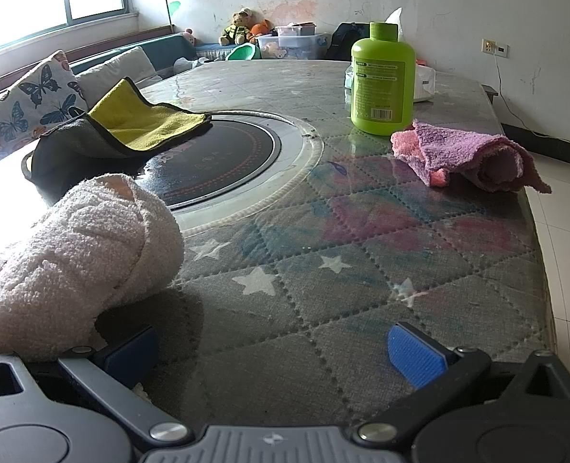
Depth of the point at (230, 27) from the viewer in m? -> 2.4 m.
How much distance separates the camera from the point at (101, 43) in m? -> 2.2 m.
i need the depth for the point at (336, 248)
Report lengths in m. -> 0.2 m.
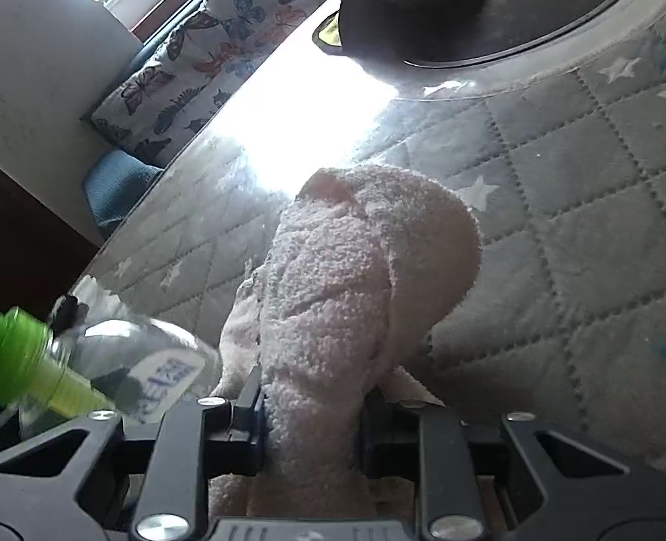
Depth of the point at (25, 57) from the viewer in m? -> 1.6 m.
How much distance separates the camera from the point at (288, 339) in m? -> 0.1 m.
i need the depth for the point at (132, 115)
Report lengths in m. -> 1.6 m.
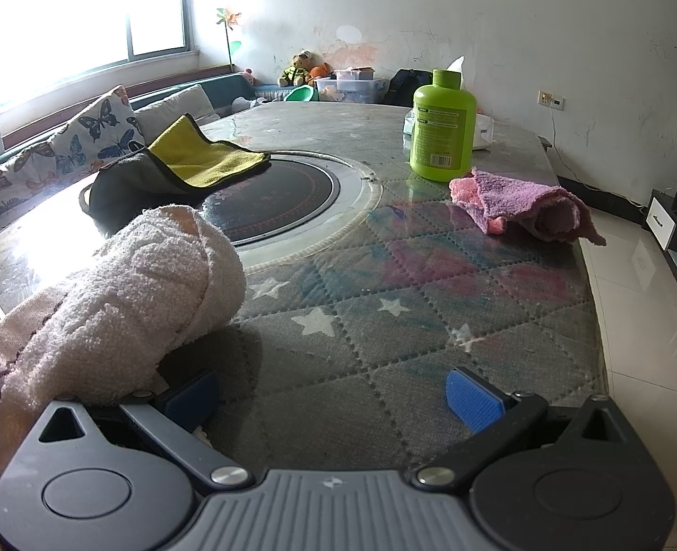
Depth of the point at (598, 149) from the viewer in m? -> 1.7 m.
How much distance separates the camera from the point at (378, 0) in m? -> 1.8 m.
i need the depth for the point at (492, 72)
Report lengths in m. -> 1.8 m.
